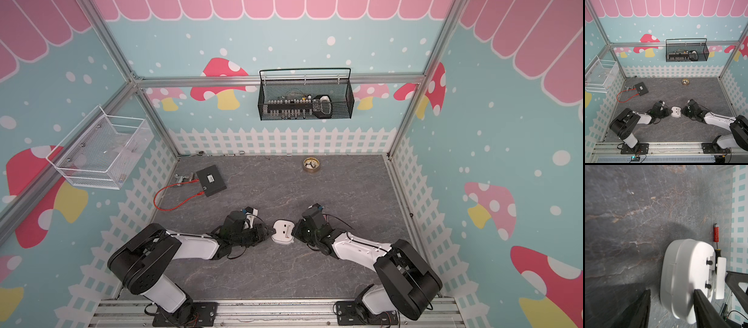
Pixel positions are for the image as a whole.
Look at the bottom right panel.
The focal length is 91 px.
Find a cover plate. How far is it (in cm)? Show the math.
Position in the image: (720, 277)
Endpoints: (719, 299), (721, 257)
Size in pixels = sqrt((721 - 719)^2 + (299 - 257)^2) = 42 px
Actual size ≈ 6.5 cm
Distance from the camera = focal length * actual size / size in pixels = 91 * 6.5 / 42 = 14.1 cm
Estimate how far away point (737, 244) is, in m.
0.569
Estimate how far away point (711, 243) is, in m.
0.260
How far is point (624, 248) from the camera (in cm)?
8.0
